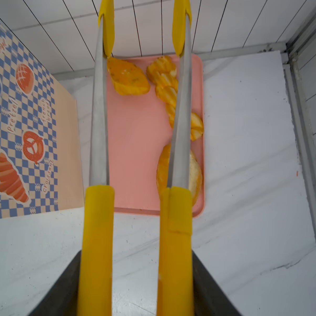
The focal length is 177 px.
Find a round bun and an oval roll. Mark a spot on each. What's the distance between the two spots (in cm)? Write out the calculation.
Round bun: at (196, 172), depth: about 35.2 cm
Oval roll: at (127, 78), depth: about 42.1 cm
Gap in the image plane: about 24.9 cm
Depth gap = 42.1 - 35.2 = 6.9 cm
Total distance = sqrt(gap in the image plane^2 + depth gap^2) = sqrt(24.9^2 + 6.9^2) = 25.8 cm
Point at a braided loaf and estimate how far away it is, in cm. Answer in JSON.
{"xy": [165, 82], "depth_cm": 43.1}
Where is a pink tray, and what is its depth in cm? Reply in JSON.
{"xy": [135, 136], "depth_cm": 44.5}
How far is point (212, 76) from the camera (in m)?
0.446
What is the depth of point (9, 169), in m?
0.263
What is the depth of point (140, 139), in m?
0.442
